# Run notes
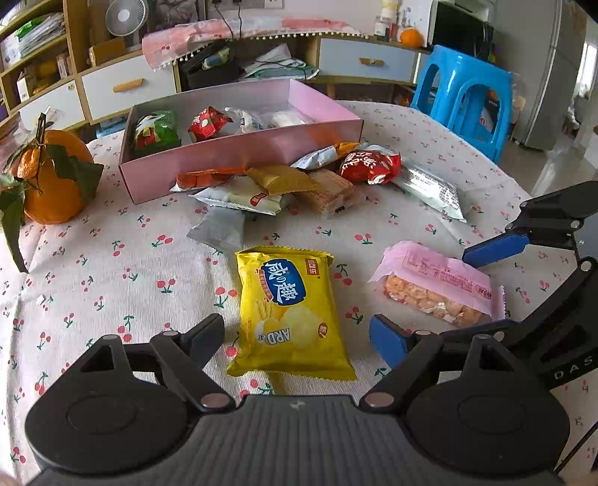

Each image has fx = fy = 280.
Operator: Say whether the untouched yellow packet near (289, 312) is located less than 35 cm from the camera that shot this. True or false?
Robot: true
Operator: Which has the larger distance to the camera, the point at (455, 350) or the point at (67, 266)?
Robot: the point at (67, 266)
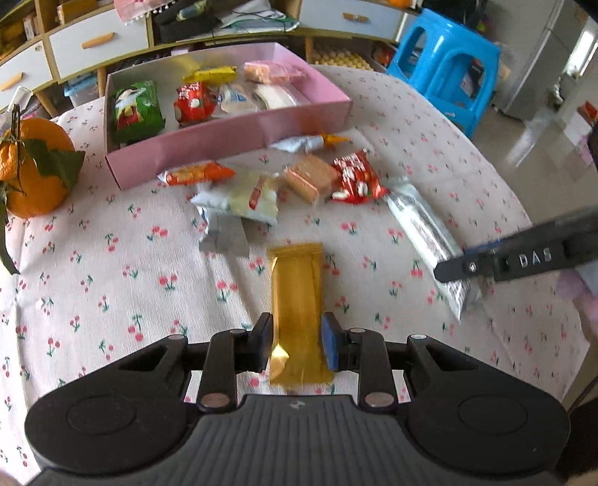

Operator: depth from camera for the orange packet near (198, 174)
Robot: approx. 18.6 cm
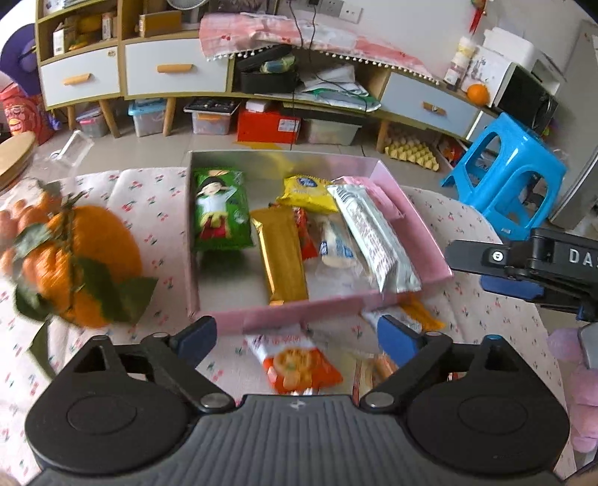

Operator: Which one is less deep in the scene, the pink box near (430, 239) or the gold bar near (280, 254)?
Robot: the gold bar
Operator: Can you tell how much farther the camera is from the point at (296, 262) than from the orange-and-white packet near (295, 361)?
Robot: approx. 5.9 cm
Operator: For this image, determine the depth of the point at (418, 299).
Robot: approx. 27.3 cm
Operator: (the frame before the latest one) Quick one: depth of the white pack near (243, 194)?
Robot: approx. 19.6 cm
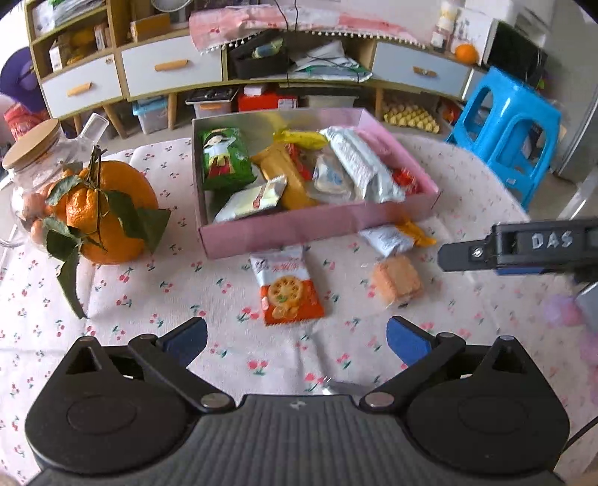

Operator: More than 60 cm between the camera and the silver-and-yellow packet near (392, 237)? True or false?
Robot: false
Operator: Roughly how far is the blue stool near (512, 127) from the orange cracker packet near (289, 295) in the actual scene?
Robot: approx. 95.1 cm
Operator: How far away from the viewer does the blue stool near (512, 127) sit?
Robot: approx. 64.2 cm
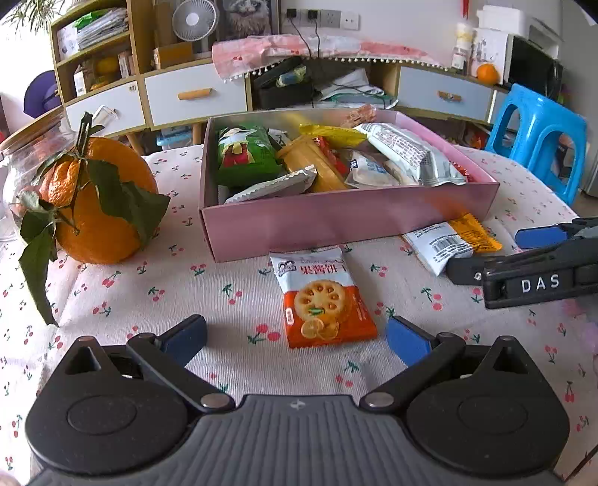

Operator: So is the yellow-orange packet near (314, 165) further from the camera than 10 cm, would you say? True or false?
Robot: true
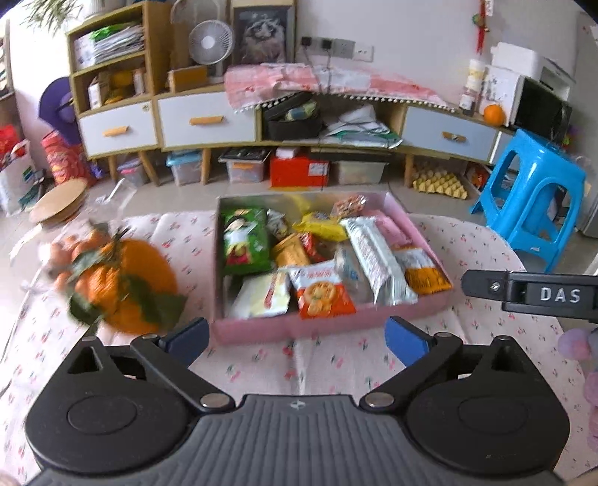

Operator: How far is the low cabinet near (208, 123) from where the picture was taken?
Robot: approx. 89.1 cm
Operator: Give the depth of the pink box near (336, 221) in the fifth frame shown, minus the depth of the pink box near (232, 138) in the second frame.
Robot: -5.1 cm
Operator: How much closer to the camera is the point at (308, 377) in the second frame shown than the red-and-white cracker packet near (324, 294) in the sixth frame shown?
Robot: 10.6 cm
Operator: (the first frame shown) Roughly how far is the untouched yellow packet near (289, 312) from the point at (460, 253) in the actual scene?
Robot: approx. 16.1 cm
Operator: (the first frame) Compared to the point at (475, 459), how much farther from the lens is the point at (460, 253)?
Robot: approx. 17.5 cm
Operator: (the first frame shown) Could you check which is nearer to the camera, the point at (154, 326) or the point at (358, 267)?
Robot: the point at (154, 326)
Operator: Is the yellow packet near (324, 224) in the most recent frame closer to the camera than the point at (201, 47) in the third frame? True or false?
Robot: true
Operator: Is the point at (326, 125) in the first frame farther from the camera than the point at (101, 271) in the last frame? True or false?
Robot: true
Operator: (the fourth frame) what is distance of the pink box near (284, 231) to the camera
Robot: approx. 24.7 cm
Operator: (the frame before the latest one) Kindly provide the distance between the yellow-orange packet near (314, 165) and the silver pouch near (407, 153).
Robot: approx. 7.9 cm
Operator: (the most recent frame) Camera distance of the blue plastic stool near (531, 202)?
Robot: approx. 66.2 cm
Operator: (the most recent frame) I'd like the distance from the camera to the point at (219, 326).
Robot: approx. 22.7 cm
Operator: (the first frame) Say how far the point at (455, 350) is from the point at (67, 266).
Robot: approx. 27.3 cm
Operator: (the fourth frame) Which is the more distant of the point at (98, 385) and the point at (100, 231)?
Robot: the point at (100, 231)
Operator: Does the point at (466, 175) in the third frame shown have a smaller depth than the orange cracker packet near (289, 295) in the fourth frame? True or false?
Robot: false
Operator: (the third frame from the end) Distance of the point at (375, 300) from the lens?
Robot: approx. 24.1 cm
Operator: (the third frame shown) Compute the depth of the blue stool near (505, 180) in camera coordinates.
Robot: approx. 71.1 cm
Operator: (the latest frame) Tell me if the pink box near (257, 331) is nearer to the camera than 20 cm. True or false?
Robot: false
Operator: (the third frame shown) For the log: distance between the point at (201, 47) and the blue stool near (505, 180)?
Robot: approx. 106.9 cm
